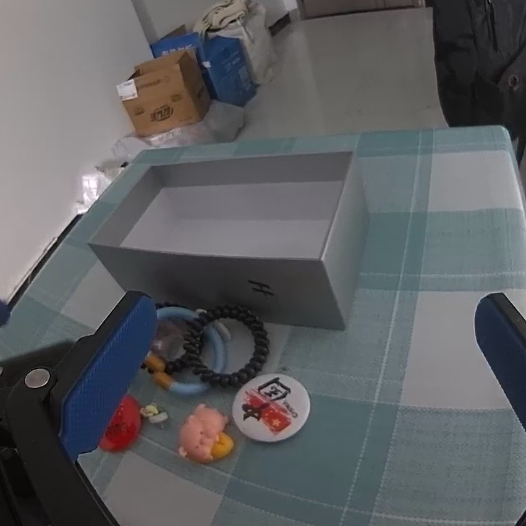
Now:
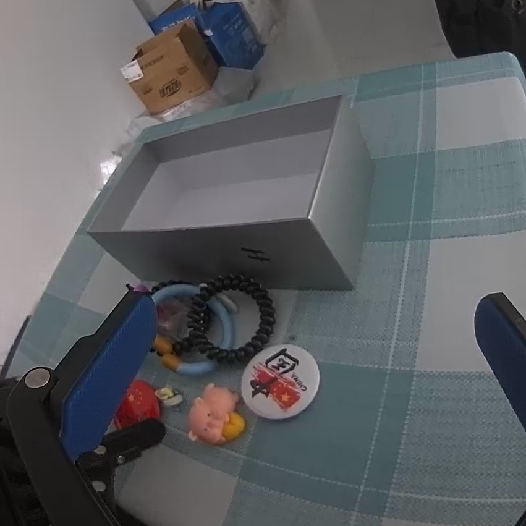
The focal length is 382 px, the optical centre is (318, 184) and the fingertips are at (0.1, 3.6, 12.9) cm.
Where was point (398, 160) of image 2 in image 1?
[393, 216]
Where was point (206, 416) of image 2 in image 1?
[198, 433]
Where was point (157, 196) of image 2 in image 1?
[156, 219]
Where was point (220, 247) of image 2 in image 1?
[224, 277]
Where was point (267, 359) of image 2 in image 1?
[260, 386]
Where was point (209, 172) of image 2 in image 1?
[211, 204]
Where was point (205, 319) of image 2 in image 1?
[200, 343]
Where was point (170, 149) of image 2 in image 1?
[175, 176]
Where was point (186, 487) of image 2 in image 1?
[170, 502]
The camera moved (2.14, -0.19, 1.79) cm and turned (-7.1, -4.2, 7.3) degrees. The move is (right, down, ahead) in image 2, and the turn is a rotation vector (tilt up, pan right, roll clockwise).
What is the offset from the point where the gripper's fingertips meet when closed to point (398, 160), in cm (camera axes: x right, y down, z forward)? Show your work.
In image 1: (393, 216)
Lens distortion: small
Corrected for the turn = (393, 216) rotated by (7.1, 4.2, -7.3) degrees = (423, 157)
Shift in x = 423 - 398 = 25 px
Pixels from centre = 423 - 318 = 105 px
Depth = (focal length * move right - pixels from centre * move ahead) / shift = (382 * 2.14 - 105 * 1.79) / 25 = (817.48 - 187.95) / 25 = 629.53 / 25 = 25.2 cm
Right of the camera = (x - centre x) * depth / focal length = (398 - 318) * 25.2 / 382 = 5.3 cm
Down from the camera = (y - centre y) * depth / focal length = (160 - 184) * 25.2 / 382 = -1.6 cm
Offset = (right, down, depth) - fingertips = (5.3, -1.6, 25.2) - (0.1, 3.6, 12.9) = (5.2, -5.2, 12.3) cm
Between the fingers? no
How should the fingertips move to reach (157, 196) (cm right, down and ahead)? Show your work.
In image 1: (156, 219)
Lens distortion: large, but it mostly cancels out here
Corrected for the turn = (156, 219) rotated by (7.1, 4.2, -7.3) degrees = (192, 189)
Shift in x = 192 - 157 = 35 px
Pixels from centre = 192 - 318 = -126 px
Depth = (focal length * move right - pixels from centre * move ahead) / shift = (382 * 2.14 - (-126) * 1.79) / 35 = (817.48 - (-225.54)) / 35 = 1043.02 / 35 = 29.8 cm
Right of the camera: about -13.4 cm
Down from the camera: about 1.0 cm
Offset = (right, down, depth) - fingertips = (-13.4, 1.0, 29.8) - (0.1, 3.6, 12.9) = (-13.5, -2.6, 16.9) cm
Between the fingers? no
